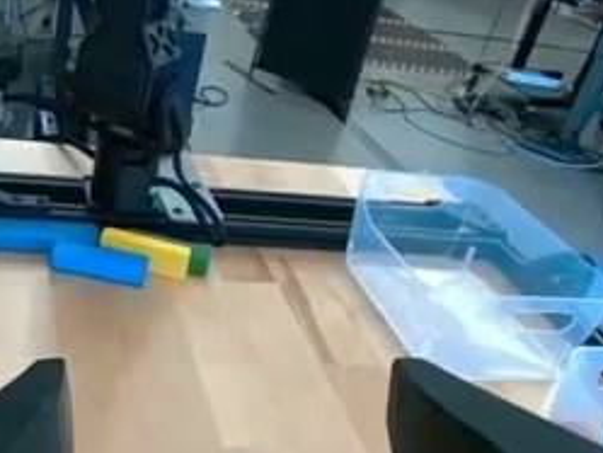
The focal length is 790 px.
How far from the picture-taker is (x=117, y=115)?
1.987 feet

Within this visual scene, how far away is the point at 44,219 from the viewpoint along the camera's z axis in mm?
624

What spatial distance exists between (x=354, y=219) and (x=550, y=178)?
128.70 inches

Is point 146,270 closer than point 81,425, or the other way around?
point 81,425

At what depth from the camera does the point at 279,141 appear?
132.23 inches

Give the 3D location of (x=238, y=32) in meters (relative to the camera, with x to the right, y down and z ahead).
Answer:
(-0.392, -1.150, 4.753)

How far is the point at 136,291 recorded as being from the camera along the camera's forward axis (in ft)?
1.969

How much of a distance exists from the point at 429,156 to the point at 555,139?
859 millimetres

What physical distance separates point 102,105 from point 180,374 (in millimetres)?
222

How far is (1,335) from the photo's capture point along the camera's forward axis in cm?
50.6

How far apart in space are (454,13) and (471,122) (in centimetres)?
147.1

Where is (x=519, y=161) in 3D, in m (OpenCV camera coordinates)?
(0.977, -0.296, 3.906)

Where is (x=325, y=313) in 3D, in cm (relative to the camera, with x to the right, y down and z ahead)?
(1.7, 7.0, 64.5)

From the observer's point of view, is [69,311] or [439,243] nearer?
[69,311]

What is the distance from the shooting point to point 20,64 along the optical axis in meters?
2.739

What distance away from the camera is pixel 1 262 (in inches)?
22.93

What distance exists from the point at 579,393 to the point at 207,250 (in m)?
0.290

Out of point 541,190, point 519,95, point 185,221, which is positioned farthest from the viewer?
point 519,95

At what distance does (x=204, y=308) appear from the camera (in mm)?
605

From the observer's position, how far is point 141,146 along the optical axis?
641 millimetres

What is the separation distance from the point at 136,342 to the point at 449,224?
1.190 ft

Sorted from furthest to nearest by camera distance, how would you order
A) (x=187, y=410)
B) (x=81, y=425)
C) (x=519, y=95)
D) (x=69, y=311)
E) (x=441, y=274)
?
(x=519, y=95) → (x=441, y=274) → (x=69, y=311) → (x=187, y=410) → (x=81, y=425)

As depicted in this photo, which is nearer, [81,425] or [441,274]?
[81,425]
